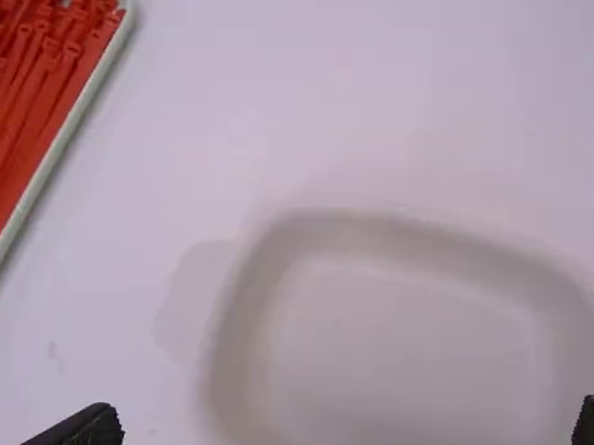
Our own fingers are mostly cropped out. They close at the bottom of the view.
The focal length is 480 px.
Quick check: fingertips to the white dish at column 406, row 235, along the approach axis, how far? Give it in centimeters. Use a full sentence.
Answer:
Depth-wise, along the approach, the white dish at column 406, row 235 lies in front of the fingers by 16.6 centimeters.
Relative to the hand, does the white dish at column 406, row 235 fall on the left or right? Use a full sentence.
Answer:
To line up with the white dish at column 406, row 235, the gripper must shift right.
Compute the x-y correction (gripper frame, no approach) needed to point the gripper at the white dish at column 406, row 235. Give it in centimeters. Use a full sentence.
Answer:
To center the white dish at column 406, row 235 on the tool axis, the gripper moves 3.1 centimeters to the right and 3.2 centimeters down.
